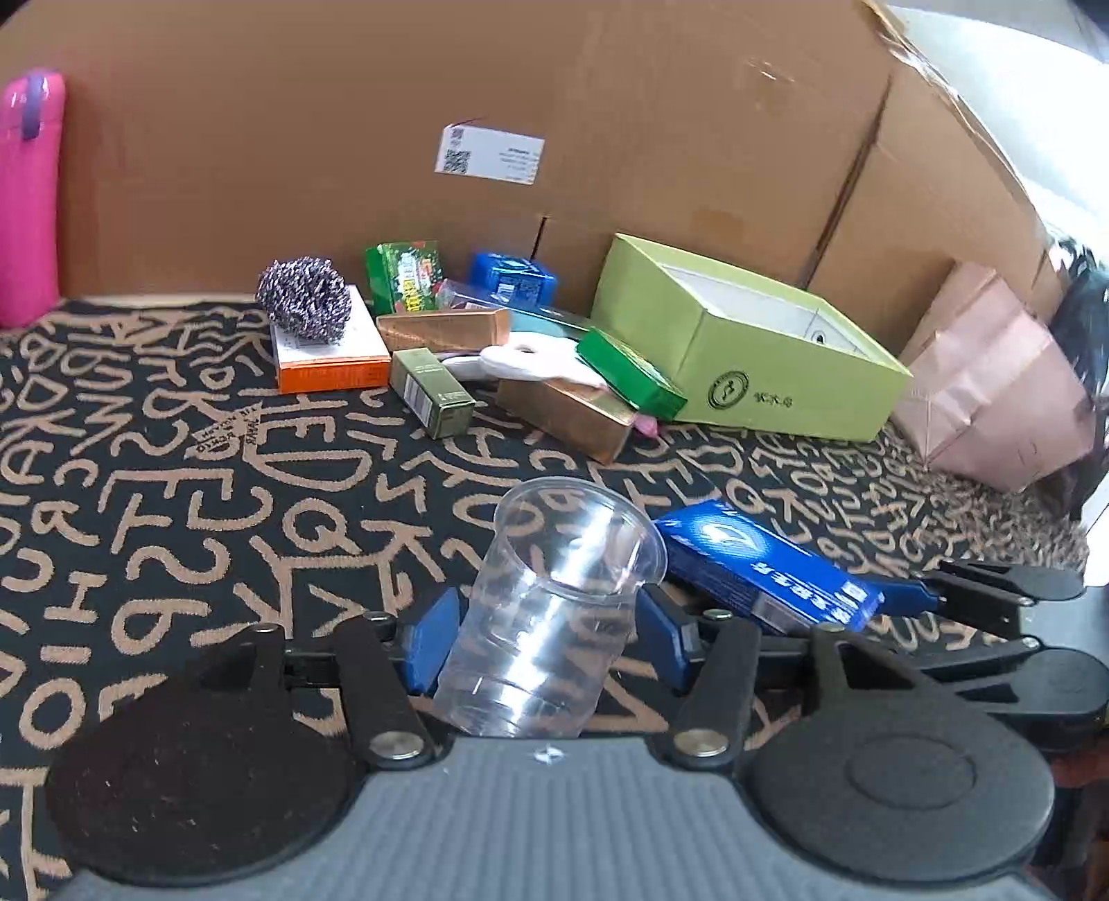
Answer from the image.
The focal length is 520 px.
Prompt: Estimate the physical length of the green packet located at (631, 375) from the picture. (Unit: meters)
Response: My estimate is 0.078 m.

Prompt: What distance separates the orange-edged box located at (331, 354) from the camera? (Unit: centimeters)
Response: The camera is 26.9 cm from the orange-edged box located at (331, 354).

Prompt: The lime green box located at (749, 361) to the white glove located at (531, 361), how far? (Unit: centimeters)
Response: 16.3 cm

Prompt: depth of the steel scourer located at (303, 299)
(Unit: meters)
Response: The camera is 0.254 m from the steel scourer located at (303, 299).

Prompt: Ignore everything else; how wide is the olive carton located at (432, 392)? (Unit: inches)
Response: Close to 1.2 in.

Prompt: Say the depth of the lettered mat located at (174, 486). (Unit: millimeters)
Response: The depth is 188 mm.

